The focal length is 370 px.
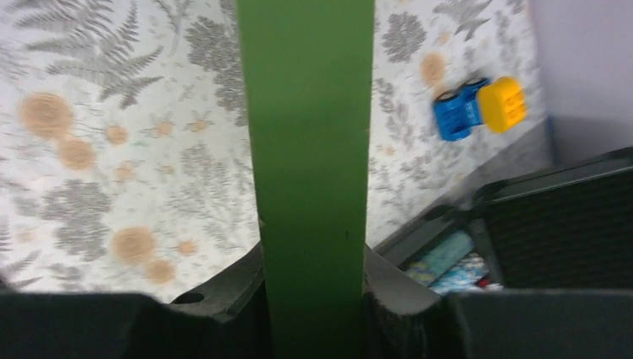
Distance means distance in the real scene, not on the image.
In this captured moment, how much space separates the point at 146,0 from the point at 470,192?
18.83 inches

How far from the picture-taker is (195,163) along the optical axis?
1.261 feet

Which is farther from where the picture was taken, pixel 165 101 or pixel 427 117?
pixel 427 117

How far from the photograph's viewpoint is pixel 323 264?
7.7 centimetres

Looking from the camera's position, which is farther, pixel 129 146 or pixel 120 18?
pixel 129 146

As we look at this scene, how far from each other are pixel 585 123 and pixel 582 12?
0.517 ft

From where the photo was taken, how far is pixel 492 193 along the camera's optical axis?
48.1 centimetres

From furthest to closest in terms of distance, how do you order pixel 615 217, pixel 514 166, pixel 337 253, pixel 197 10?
pixel 514 166 > pixel 615 217 > pixel 197 10 > pixel 337 253

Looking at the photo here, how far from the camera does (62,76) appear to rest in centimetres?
32.3

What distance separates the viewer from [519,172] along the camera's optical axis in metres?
0.577

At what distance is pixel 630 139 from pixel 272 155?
603 millimetres

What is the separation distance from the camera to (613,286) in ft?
1.624

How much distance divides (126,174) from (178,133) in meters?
0.065

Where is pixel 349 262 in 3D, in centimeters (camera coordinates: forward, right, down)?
(7.7, 0.7, 1.8)

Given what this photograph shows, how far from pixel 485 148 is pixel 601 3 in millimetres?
215

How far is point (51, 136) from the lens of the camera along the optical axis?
330 mm

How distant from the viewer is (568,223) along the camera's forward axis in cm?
46.1

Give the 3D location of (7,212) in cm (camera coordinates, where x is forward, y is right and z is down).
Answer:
(33.0, -28.5, 3.1)

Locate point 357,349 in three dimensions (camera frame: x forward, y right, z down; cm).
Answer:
(8.6, 1.0, 4.0)

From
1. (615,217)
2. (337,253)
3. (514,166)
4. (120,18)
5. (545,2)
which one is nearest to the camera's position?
(337,253)

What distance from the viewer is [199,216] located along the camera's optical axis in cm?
39.9

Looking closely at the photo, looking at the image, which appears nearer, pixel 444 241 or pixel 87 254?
pixel 87 254

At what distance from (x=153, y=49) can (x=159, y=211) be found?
163 mm
